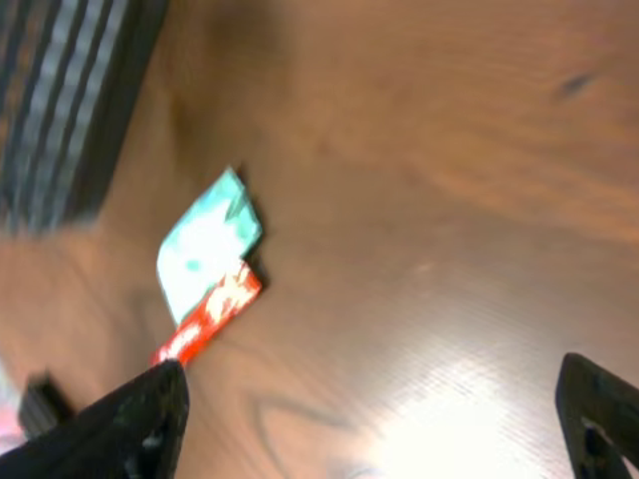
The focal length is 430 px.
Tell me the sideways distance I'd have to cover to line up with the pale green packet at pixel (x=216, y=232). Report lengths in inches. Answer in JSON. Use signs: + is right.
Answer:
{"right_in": -5.2}
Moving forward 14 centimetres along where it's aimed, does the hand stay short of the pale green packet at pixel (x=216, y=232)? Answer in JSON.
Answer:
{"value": true}
